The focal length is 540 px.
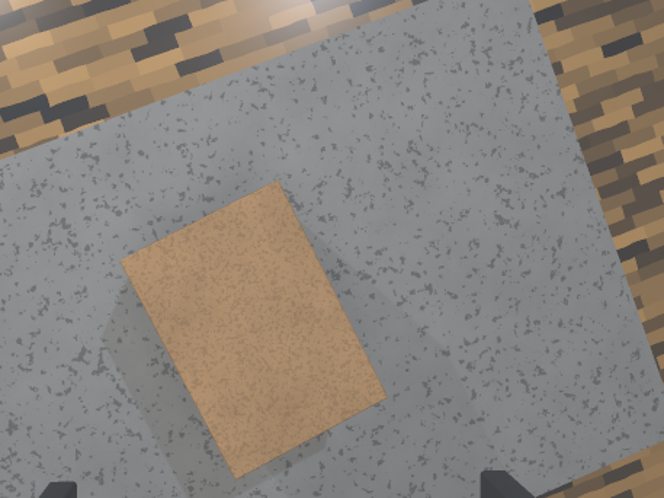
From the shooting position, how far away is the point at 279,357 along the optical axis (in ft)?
1.036

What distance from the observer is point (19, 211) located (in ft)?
1.195

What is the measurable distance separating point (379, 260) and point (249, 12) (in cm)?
21.2

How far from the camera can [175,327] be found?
11.84 inches

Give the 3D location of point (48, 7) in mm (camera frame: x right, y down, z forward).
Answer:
(-204, -175, 360)

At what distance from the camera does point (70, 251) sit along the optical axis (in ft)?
1.229

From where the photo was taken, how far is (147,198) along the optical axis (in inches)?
15.14

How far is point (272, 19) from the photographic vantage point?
397 mm

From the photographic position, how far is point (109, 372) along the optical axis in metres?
0.387

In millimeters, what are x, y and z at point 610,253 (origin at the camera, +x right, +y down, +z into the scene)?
(218, 2, 470)

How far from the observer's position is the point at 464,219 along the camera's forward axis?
1.446 feet

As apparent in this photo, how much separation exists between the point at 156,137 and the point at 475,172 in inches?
9.71
